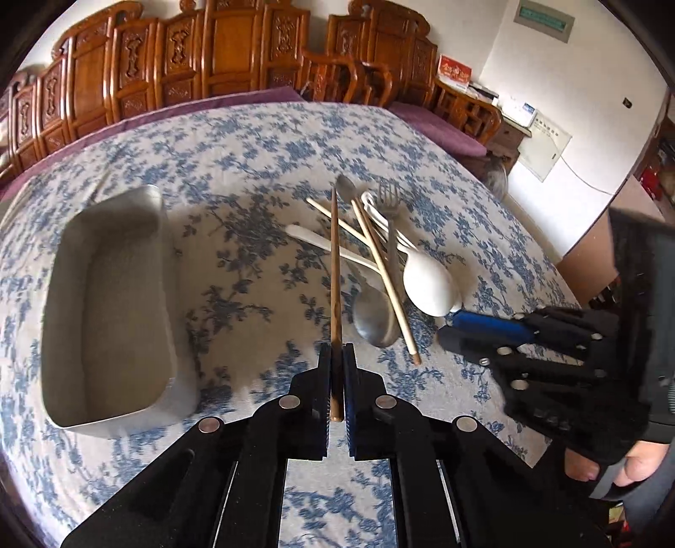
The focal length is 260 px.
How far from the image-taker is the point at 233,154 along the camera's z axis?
0.330 m

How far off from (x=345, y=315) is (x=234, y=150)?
31.2 centimetres

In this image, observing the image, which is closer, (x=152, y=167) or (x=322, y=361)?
(x=322, y=361)

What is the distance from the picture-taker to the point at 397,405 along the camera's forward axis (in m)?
0.078

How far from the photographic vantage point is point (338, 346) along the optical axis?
4.70 inches

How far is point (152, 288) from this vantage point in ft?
0.619

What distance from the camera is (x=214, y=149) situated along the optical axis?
1.092 ft

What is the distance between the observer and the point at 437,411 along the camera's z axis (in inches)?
7.05

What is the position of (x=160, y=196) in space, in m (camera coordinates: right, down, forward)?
(-0.159, -0.082, 0.183)

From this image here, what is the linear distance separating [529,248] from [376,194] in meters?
0.283

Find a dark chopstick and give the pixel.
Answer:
[335, 269]

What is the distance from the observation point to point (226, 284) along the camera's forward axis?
0.686 ft

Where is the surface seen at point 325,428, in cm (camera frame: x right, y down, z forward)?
(-0.4, 4.5, 7.3)

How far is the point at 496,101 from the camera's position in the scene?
1.181m

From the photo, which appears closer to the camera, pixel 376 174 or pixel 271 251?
pixel 271 251

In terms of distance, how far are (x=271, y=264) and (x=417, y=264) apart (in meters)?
0.132

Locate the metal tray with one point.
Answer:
(107, 295)

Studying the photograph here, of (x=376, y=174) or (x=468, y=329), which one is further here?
(x=376, y=174)

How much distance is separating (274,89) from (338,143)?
85.8 centimetres
